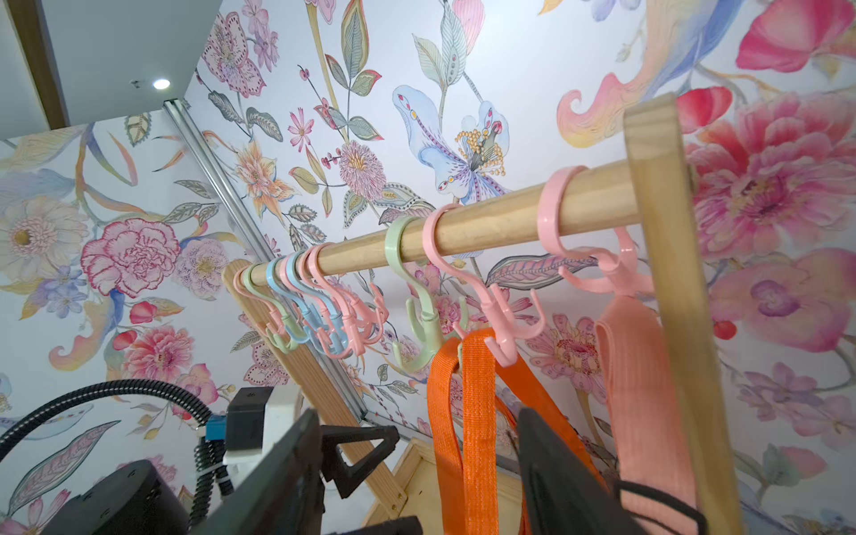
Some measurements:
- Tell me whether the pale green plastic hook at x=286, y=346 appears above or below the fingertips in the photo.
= Above
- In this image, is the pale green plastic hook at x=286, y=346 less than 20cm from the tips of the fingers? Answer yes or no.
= No
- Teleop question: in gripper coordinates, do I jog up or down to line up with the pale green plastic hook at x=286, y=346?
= Down
